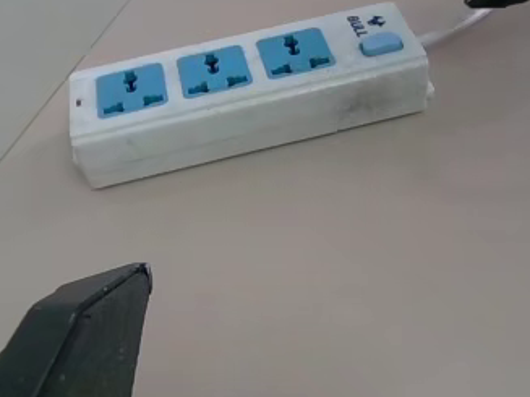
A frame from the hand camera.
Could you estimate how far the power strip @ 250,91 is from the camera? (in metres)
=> 0.304 m.
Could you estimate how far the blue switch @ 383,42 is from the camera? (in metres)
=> 0.311 m.
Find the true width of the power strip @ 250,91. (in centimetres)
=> 5.8 cm.
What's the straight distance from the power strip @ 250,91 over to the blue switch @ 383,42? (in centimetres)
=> 6.9 cm.
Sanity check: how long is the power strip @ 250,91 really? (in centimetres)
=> 17.4 cm.
